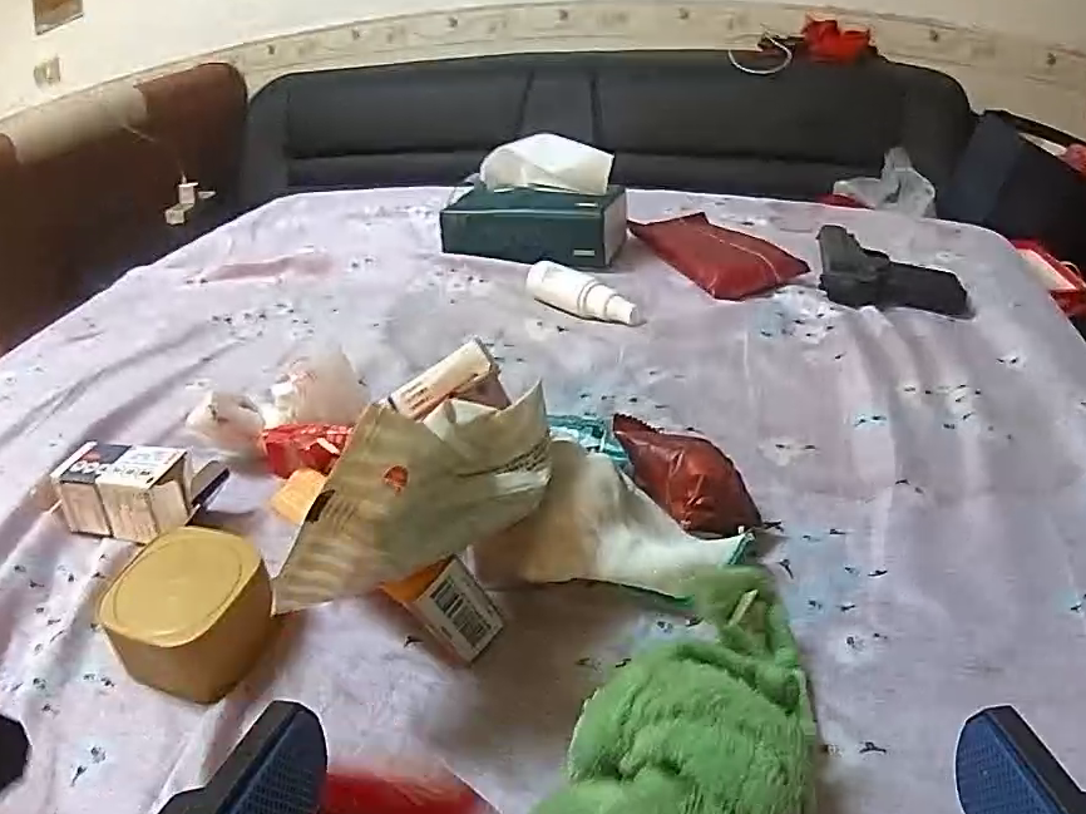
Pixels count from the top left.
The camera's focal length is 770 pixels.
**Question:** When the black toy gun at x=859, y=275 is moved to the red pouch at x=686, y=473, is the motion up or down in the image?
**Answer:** Down.

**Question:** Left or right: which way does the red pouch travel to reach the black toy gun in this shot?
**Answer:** Right.

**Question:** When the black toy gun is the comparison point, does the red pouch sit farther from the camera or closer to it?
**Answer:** Closer.

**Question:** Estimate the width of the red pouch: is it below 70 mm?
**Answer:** Yes.

